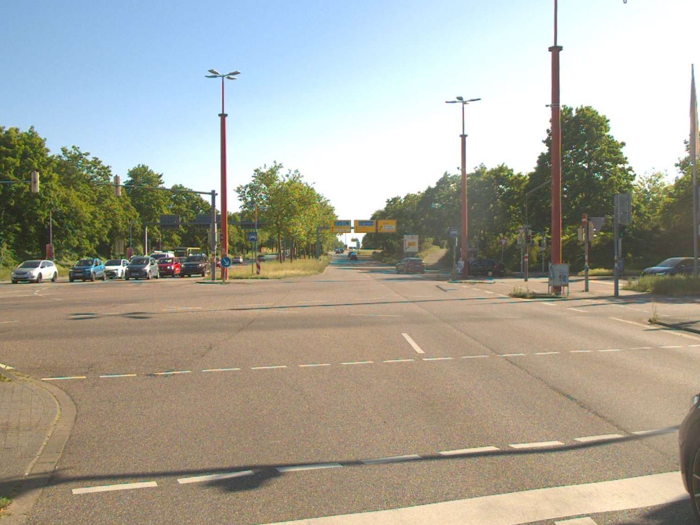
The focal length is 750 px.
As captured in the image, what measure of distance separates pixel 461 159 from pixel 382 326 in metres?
40.0

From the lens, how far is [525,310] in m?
22.0

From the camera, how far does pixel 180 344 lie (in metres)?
13.4

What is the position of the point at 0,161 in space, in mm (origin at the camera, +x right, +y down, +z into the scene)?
(-31602, -8662, 66773)

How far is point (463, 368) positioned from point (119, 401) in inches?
195

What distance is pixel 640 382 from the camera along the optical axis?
9705 millimetres

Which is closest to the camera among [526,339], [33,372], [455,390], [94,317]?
[455,390]

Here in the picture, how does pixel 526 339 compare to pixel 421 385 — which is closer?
pixel 421 385

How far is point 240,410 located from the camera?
7.74 m

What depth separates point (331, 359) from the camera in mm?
11454

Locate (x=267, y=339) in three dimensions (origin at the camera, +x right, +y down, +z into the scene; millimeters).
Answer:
(-1574, 1390, 14181)

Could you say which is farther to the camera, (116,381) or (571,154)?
(571,154)

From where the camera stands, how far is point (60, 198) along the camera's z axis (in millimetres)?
70668

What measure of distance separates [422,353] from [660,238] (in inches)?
2431

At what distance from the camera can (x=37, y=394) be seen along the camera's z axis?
339 inches

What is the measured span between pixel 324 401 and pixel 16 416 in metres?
3.15

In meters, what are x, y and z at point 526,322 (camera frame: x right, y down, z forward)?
(4.28, 1.38, 18.23)

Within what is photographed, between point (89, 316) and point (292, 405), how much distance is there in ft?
42.0

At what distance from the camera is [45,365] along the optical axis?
10758 millimetres

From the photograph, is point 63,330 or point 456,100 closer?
point 63,330

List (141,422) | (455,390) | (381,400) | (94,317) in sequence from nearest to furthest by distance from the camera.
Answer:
1. (141,422)
2. (381,400)
3. (455,390)
4. (94,317)

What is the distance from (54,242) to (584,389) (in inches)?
2829

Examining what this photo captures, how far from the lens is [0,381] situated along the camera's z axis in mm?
9353
